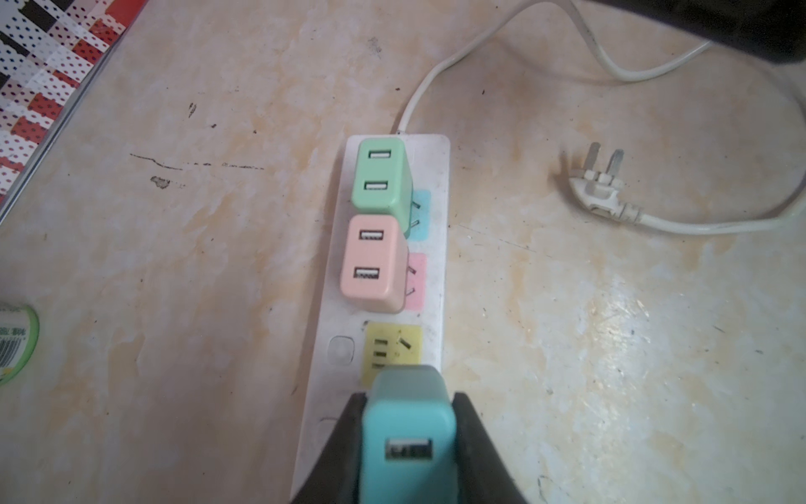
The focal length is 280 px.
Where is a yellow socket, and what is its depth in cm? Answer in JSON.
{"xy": [393, 345], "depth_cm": 16.7}
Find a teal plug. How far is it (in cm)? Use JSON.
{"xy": [407, 427], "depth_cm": 7.4}
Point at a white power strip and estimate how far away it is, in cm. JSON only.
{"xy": [438, 244], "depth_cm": 18.2}
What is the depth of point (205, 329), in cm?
21.5
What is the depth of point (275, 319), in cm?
21.1
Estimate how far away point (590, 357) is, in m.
0.179
